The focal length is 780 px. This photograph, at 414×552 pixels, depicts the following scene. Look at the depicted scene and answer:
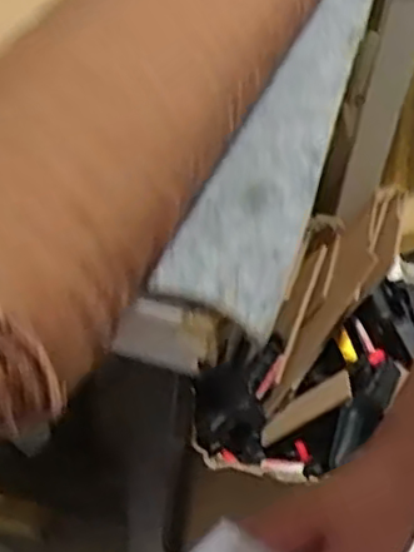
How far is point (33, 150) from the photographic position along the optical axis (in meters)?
0.326

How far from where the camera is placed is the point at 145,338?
43.8cm

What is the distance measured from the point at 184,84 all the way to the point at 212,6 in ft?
0.191

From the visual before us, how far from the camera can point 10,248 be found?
29.6 centimetres

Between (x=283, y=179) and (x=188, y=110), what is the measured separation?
0.400 ft

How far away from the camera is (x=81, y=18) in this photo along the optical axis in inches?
16.00

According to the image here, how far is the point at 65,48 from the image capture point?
38.4 centimetres

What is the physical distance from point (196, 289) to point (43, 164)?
0.403 feet

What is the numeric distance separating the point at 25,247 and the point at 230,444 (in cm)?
66.4

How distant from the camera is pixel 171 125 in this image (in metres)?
0.373

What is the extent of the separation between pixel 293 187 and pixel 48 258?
0.731ft

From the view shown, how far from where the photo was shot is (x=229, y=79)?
0.424 m

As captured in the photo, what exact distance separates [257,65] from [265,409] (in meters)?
0.568

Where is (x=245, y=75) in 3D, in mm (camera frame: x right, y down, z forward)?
(23, -118, 449)

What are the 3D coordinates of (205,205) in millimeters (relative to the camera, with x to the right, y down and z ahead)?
(-1, -43, 466)

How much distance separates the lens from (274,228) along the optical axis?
0.461 metres

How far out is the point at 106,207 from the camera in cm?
33.1

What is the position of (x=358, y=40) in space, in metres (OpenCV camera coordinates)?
(0.127, -0.198, 0.640)
